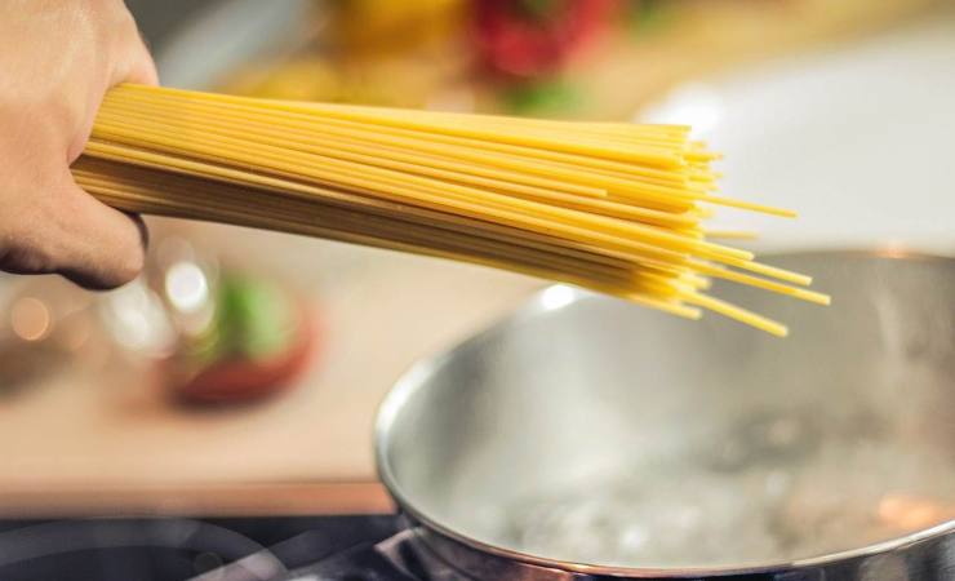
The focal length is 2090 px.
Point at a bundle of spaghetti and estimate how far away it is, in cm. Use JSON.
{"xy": [439, 189], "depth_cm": 52.2}
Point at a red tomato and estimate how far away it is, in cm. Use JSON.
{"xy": [251, 373], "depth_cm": 94.2}
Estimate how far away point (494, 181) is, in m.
0.521
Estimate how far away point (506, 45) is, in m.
1.212
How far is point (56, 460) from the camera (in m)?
0.927
